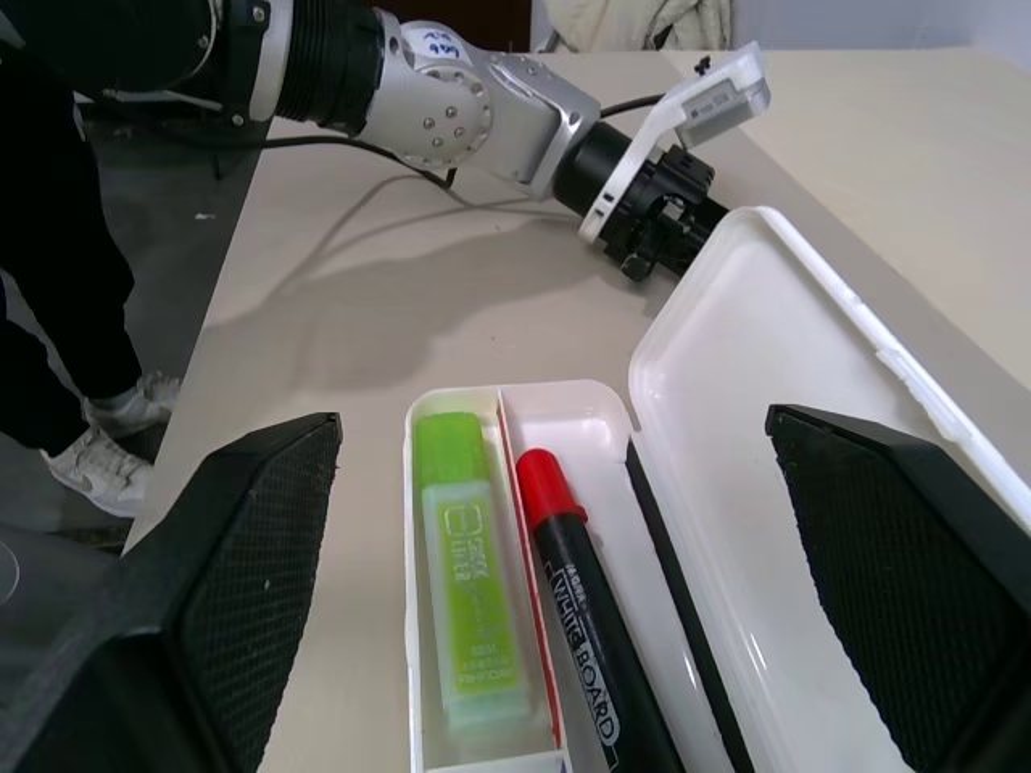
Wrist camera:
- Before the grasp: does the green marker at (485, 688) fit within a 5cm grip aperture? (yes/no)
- Yes.
